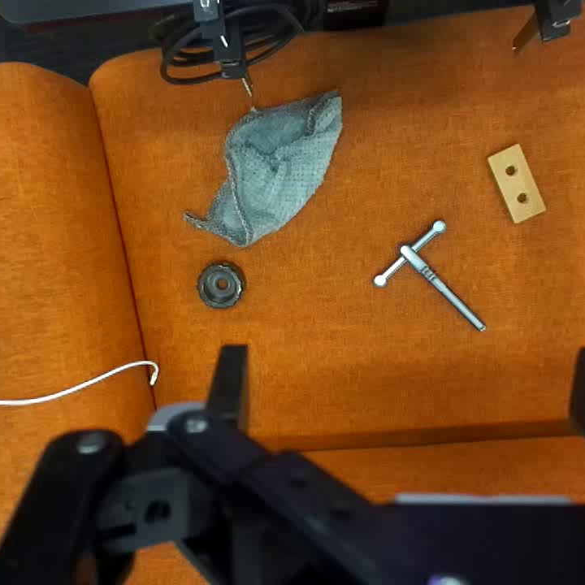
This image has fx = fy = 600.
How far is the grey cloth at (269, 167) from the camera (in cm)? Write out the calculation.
Physical size ≈ 20.5 cm
Endpoints: (230, 241), (307, 98)
Size in the image = √((307 − 230)² + (241 − 98)²) = 162 px
Depth = focal length × physical size ÷ size in the image = 600 × 20.5 ÷ 162 = 75.9 cm
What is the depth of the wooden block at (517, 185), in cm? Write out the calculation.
Physical size ≈ 8.7 cm
Endpoints: (503, 151), (531, 217)
Size in the image = √((531 − 503)² + (217 − 151)²) = 72 px
Depth = focal length × physical size ÷ size in the image = 600 × 8.7 ÷ 72 = 72.5 cm
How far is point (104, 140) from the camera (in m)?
0.789
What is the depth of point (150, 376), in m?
0.864
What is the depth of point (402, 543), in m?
0.076
